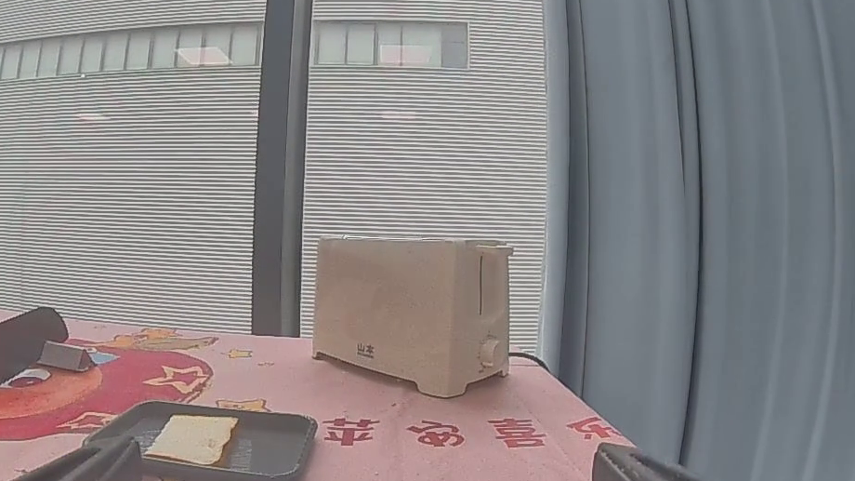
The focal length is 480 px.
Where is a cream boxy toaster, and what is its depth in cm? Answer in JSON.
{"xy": [416, 313], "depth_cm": 50.3}
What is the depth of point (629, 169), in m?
0.791
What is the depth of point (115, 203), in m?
1.169
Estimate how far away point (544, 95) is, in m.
0.982
